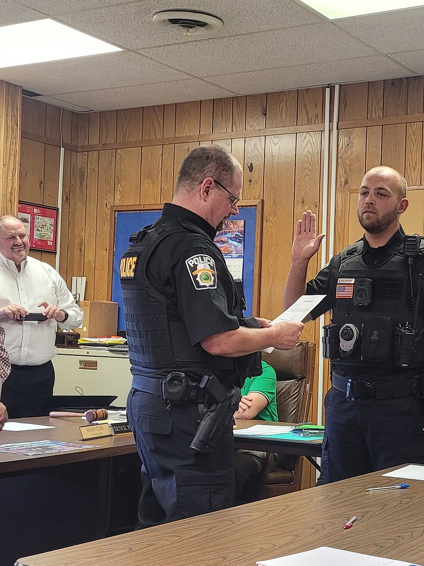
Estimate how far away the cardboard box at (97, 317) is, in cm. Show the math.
Edge pixels: (76, 330), (117, 330)
True span parallel to the image plane ≈ 31.1 cm
Span in the image = 117 − 76 = 41 px
Focal length ≈ 800 px
Distance = focal length × true span ÷ span in the image = 800 × 31.1 ÷ 41 = 606.8 cm
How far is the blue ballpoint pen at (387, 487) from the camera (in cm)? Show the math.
Edge pixels: (365, 490), (409, 485)
True span parallel to the image plane ≈ 11.6 cm
Span in the image = √((409 − 365)² + (490 − 485)²) = 44 px
Distance = focal length × true span ÷ span in the image = 800 × 11.6 ÷ 44 = 210.9 cm
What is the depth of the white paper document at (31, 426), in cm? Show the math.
Edge pixels: (3, 427), (54, 427)
True span parallel to the image plane ≈ 20.7 cm
Span in the image = 54 − 3 = 51 px
Distance = focal length × true span ÷ span in the image = 800 × 20.7 ÷ 51 = 324.7 cm
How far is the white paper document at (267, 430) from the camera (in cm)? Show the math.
Edge pixels: (233, 430), (292, 430)
True span parallel to the image plane ≈ 25.9 cm
Span in the image = 292 − 233 = 59 px
Distance = focal length × true span ÷ span in the image = 800 × 25.9 ÷ 59 = 351.2 cm
